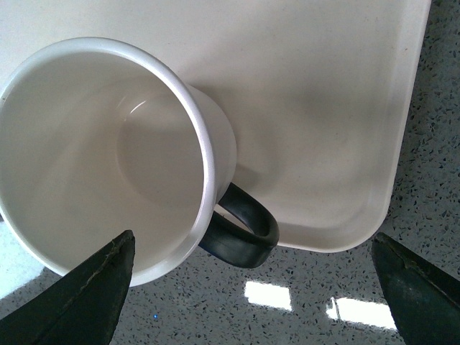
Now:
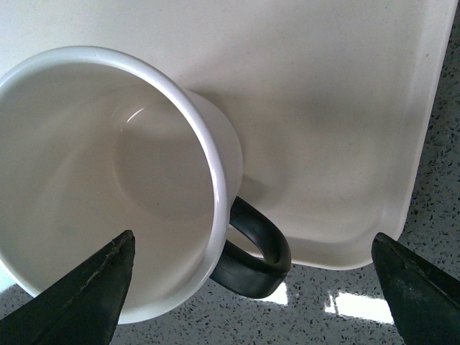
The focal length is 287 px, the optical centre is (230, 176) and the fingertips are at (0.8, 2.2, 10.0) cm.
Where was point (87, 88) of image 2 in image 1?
[93, 76]
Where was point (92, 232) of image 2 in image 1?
[96, 213]
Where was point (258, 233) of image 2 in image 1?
[250, 216]
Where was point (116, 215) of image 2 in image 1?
[118, 202]
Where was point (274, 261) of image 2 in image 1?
[263, 235]
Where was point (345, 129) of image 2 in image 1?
[332, 119]
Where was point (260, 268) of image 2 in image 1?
[249, 239]
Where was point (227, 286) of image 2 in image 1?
[219, 256]
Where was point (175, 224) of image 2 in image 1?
[173, 210]
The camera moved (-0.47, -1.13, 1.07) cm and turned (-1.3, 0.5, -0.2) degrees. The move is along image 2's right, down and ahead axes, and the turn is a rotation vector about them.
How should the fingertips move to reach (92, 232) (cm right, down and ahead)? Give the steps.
Match in image 1: (96, 213)
Lens distortion: small
With the camera's turn undone = (96, 213) rotated by (1.3, -0.5, 0.2) degrees = (93, 206)
Parallax in y = 206 - 232 = -26 px
Pixels from centre = 206 - 176 = 30 px
Depth = (focal length * move down - pixels from centre * move ahead) / parallax = (287 * (-1.13) - 30 * 1.07) / (-26) = (-324.31 - 32.1) / (-26) = -356.41 / (-26) = 13.7 cm
Right of the camera = (x - centre x) * depth / focal length = (92 - 230) * 13.7 / 287 = -6.6 cm
Down from the camera = (y - centre y) * depth / focal length = (232 - 176) * 13.7 / 287 = 2.7 cm
Offset = (right, down, depth) - fingertips = (-6.6, 2.7, 13.7) - (0.8, 2.2, 10.0) = (-7.4, 0.5, 3.7) cm
Between the fingers? no
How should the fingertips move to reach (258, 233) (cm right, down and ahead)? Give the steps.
Match in image 1: (250, 216)
Lens distortion: small
With the camera's turn undone = (250, 216) rotated by (1.3, -0.5, 0.2) degrees = (247, 209)
Parallax in y = 209 - 233 = -24 px
Pixels from centre = 209 - 176 = 33 px
Depth = (focal length * move down - pixels from centre * move ahead) / parallax = (287 * (-1.13) - 33 * 1.07) / (-24) = (-324.31 - 35.31) / (-24) = -359.62 / (-24) = 15.0 cm
Right of the camera = (x - centre x) * depth / focal length = (258 - 230) * 15.0 / 287 = 1.5 cm
Down from the camera = (y - centre y) * depth / focal length = (233 - 176) * 15.0 / 287 = 3.0 cm
Offset = (right, down, depth) - fingertips = (1.5, 3.0, 15.0) - (0.8, 2.2, 10.0) = (0.7, 0.8, 5.0) cm
Between the fingers? no
